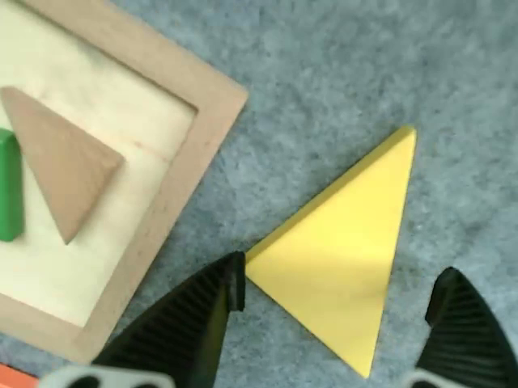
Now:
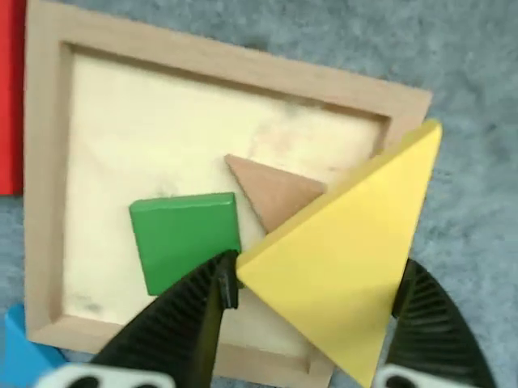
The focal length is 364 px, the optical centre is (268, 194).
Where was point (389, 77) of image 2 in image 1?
[217, 63]
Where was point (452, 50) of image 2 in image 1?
[289, 58]
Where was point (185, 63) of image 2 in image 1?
out of view
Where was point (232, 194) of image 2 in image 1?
[11, 134]
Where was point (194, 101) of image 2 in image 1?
out of view
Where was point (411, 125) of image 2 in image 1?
[217, 125]
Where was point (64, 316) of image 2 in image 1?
out of view
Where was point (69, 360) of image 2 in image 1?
out of view
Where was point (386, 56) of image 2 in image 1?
[217, 39]
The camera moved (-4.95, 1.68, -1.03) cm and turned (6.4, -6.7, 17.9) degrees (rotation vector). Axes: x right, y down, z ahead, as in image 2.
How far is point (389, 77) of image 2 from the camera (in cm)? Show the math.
In image 1: (217, 63)
Lens distortion: small
Corrected for the turn = (217, 63) rotated by (-6.4, 6.7, -17.9) degrees = (230, 123)
Disparity in x = 230 − 389 = -159 px
Pixels from centre = 230 − 268 = -38 px
Depth = (focal length × move right − pixels from centre × move ahead) / disparity = (364 × (-4.95) − (-38) × (-1.03)) / (-159) = (-1801.8 − 39.14) / (-159) = -1840.94 / (-159) = 11.6 cm
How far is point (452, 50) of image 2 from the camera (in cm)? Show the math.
In image 1: (289, 58)
Lens distortion: small
Corrected for the turn = (289, 58) rotated by (-6.4, 6.7, -17.9) degrees = (294, 95)
Disparity in x = 294 − 452 = -158 px
Pixels from centre = 294 − 268 = 26 px
Depth = (focal length × move right − pixels from centre × move ahead) / disparity = (364 × (-4.95) − 26 × (-1.03)) / (-158) = (-1801.8 − (-26.78)) / (-158) = -1775.02 / (-158) = 11.2 cm
